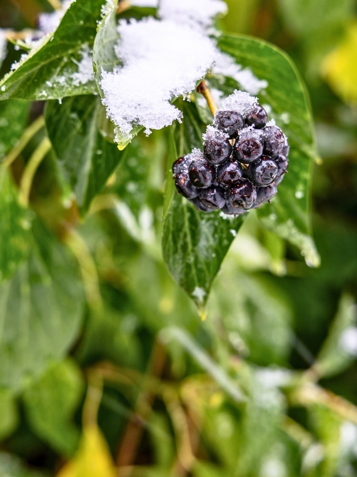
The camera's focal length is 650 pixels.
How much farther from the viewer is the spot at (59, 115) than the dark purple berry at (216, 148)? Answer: roughly 1.1in
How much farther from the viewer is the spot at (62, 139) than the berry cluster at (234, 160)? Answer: roughly 1.0in
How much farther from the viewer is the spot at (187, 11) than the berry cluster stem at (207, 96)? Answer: roughly 1.4in
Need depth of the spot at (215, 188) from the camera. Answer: roughly 6.4in
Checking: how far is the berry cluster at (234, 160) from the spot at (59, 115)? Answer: roughly 2.1in
